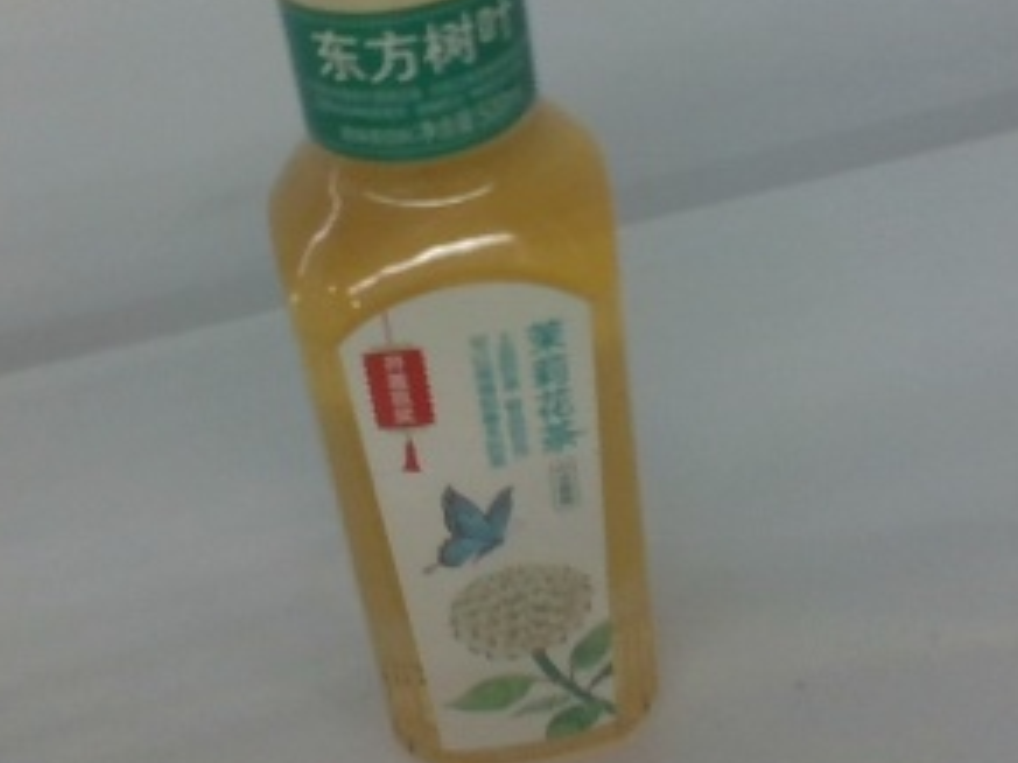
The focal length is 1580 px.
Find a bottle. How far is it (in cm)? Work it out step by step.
Location: (442, 218)
Endpoints: (286, 288), (612, 207)
Size in the image = sqrt((612 - 286)**2 + (288 - 207)**2) = 336 px
Real size ~ 5.8 cm
Distance from the camera = focal length * real size / size in the image = 1580 * 5.8 / 336 = 27.3 cm
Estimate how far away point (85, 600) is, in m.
0.40
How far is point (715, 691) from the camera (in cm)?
35.1
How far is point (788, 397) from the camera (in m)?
0.43
